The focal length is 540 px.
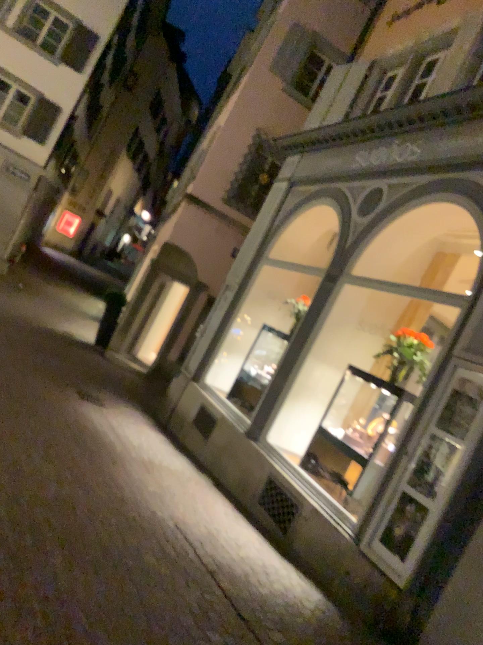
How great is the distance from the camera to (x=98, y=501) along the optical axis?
3816mm

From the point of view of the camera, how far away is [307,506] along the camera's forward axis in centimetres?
473

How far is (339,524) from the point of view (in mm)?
4355

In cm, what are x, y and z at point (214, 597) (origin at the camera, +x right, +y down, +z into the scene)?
(-16, 165, 318)

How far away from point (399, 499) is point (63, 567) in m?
2.41

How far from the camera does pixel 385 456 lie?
4.54 m

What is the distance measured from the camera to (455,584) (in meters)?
3.42

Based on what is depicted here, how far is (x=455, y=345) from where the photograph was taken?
4.08 meters

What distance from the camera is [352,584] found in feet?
12.7

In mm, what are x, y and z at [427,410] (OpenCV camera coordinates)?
(1400, 711, 4059)

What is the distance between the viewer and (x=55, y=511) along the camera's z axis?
10.9 ft

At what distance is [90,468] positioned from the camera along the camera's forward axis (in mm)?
4473

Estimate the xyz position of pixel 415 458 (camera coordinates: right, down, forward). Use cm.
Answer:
(128, 105, 396)

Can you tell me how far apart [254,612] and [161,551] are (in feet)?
2.27
